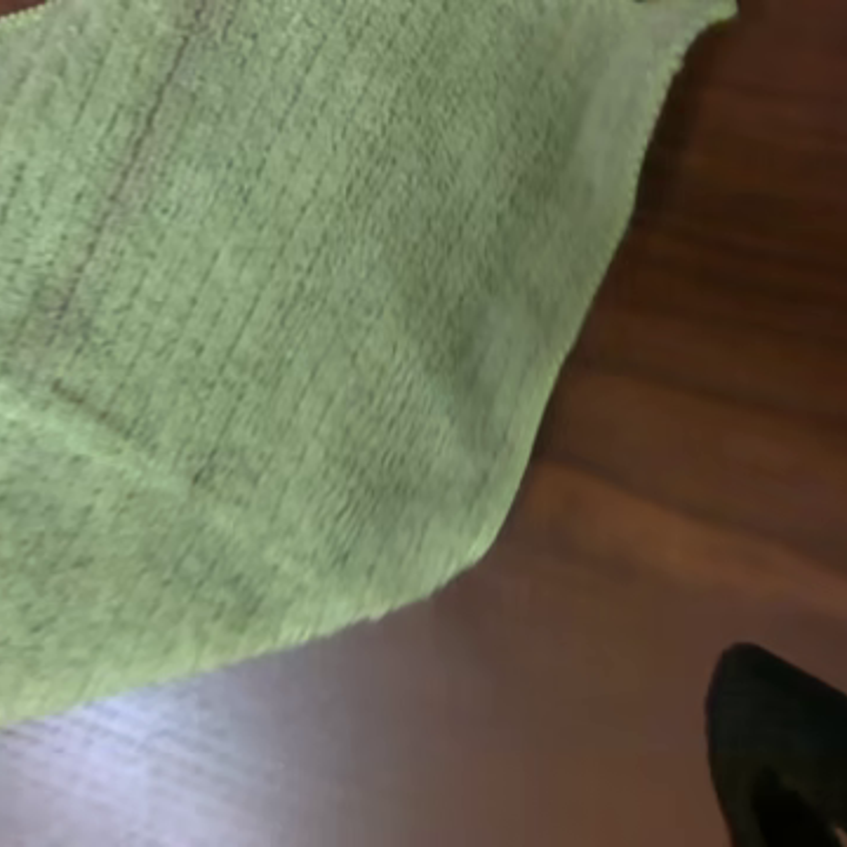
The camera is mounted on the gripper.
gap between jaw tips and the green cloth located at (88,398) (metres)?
Approx. 0.136 meters

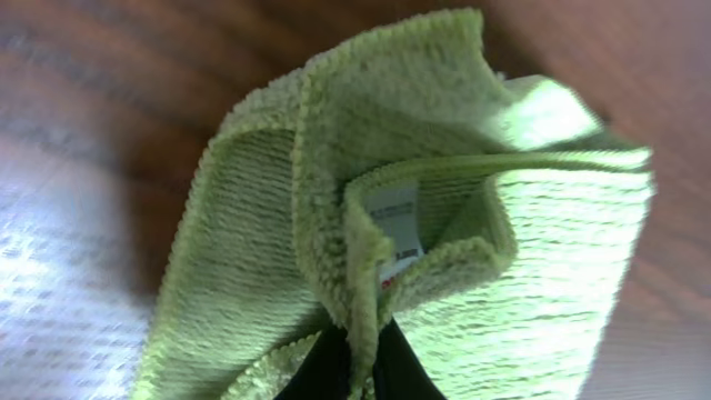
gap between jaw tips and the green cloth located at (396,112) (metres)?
Approx. 0.057 meters

